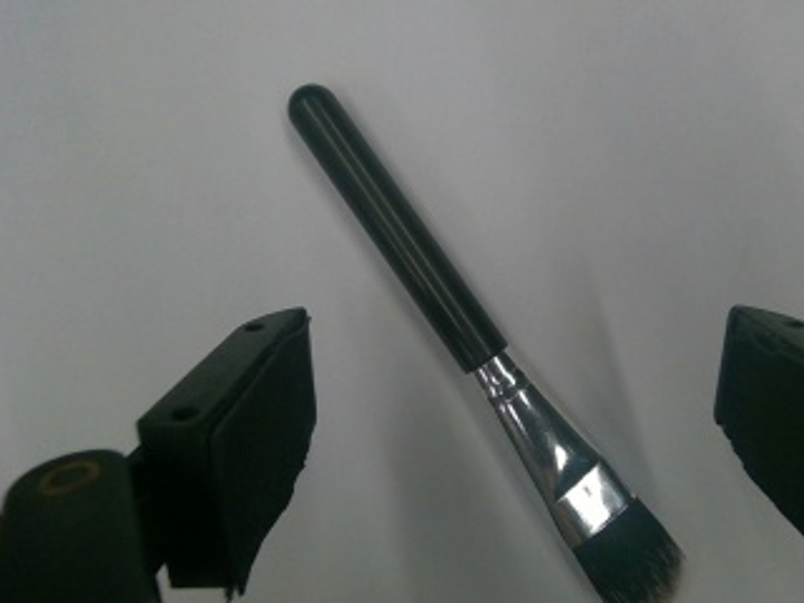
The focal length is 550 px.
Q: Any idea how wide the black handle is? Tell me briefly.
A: I'd put it at 12 millimeters.
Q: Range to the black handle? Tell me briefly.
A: It's roughly 125 millimeters from the lens.
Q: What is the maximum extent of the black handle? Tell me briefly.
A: I'd say 77 millimeters.
